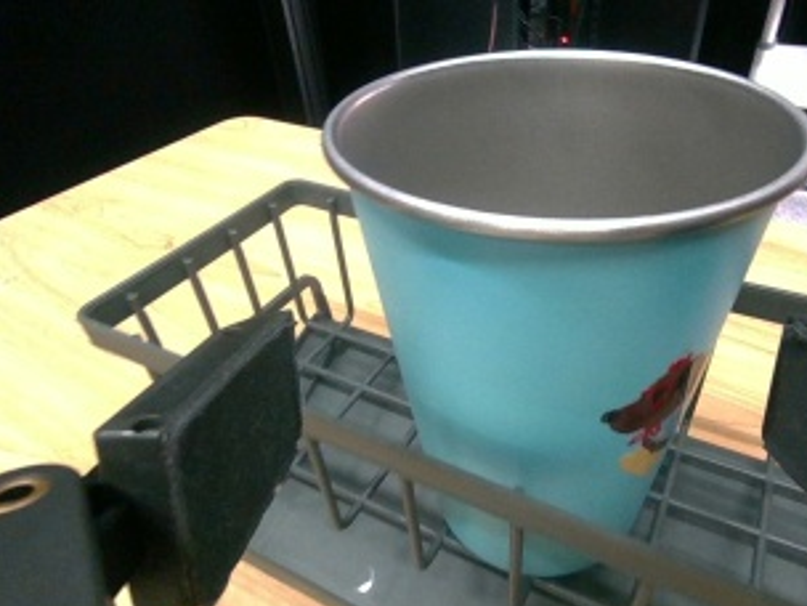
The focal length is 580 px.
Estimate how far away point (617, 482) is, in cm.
12.2
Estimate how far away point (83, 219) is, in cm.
41.1
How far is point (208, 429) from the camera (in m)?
0.067
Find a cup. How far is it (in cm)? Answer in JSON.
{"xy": [564, 291], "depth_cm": 8.3}
